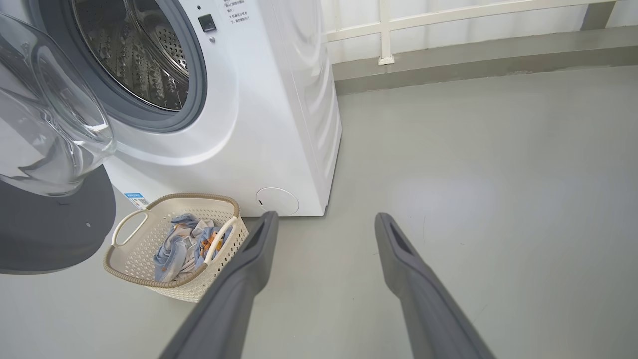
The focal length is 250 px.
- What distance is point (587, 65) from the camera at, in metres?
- Judging by eye, point (587, 65) is 0.813 m from the camera.
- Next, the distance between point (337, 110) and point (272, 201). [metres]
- The distance of point (337, 110) from point (272, 201) is about 0.361 m.
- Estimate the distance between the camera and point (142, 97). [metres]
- The distance between the lens and point (142, 97) is 0.542 m.
